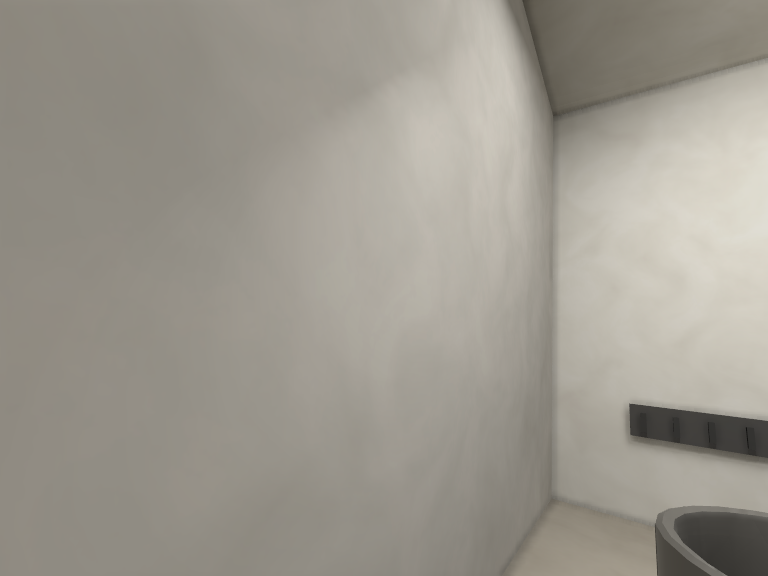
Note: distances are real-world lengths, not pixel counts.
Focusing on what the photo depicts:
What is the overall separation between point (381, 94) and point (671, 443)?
2.327 meters

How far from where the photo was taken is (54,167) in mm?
296

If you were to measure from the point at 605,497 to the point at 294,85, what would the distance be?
99.88 inches

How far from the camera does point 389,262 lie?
72.1 cm

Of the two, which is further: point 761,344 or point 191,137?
point 761,344

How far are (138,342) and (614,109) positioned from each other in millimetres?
3089

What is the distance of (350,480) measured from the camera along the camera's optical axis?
0.600 meters

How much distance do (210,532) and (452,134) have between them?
3.374 ft

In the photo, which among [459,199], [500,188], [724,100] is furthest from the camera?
[724,100]

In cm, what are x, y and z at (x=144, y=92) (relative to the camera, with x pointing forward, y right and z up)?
(35.4, -24.0, 19.6)

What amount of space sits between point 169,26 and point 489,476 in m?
1.370

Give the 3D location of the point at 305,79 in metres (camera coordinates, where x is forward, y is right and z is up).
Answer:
(0.540, -0.120, 0.319)

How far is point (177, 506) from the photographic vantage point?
36.9cm

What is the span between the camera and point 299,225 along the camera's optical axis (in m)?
0.521

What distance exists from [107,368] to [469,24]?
4.521ft

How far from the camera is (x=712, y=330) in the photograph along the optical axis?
192.6 cm

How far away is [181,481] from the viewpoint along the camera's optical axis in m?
0.373

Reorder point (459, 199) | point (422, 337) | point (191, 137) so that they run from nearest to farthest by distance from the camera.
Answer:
1. point (191, 137)
2. point (422, 337)
3. point (459, 199)

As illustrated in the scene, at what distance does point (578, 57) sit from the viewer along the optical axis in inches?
85.73

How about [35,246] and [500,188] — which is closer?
[35,246]

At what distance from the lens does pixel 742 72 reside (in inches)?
82.93

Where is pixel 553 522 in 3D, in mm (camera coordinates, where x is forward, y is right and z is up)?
(1806, 866, -1198)

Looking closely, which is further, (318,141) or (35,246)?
(318,141)
